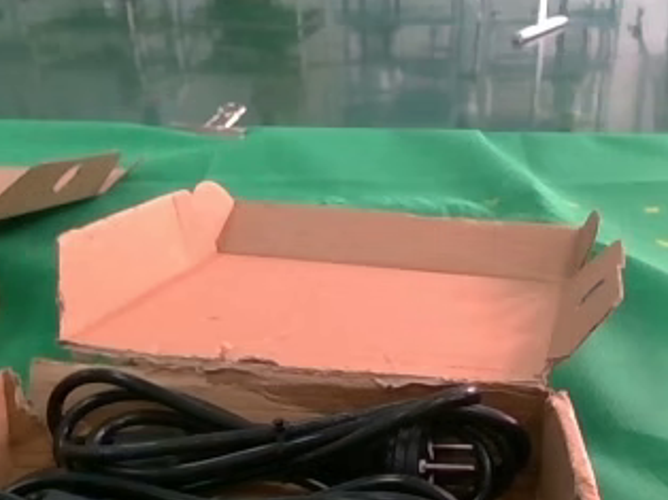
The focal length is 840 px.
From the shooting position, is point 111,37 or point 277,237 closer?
point 277,237

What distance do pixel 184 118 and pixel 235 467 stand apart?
2606mm

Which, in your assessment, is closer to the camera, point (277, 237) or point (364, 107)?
point (277, 237)

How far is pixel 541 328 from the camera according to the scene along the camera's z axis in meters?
0.424

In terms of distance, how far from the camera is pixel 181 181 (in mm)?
658

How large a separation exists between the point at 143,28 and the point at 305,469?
12.258ft

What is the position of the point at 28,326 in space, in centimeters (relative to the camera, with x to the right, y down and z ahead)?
(-17.2, 4.4, 48.5)

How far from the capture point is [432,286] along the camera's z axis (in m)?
0.491

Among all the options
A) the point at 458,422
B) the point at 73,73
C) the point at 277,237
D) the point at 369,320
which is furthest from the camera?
the point at 73,73

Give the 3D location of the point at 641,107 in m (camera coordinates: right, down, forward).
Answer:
(1.014, -0.469, 2.730)

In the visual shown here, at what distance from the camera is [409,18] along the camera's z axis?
12.357 feet

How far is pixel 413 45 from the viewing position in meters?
3.427

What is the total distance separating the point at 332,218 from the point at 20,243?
0.205 meters

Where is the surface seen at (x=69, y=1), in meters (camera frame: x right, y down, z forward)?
(-1.290, -1.210, 4.342)

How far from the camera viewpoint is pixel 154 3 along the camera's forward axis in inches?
167.03

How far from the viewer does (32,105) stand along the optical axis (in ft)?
9.890

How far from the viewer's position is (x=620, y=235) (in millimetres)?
538

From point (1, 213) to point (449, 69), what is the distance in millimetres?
2809

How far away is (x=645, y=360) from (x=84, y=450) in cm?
27.2

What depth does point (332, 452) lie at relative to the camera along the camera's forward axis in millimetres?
320

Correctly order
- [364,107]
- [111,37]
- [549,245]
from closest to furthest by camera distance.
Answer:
[549,245] → [364,107] → [111,37]

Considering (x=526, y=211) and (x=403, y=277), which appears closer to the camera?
(x=403, y=277)

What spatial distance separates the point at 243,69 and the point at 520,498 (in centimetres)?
308.2
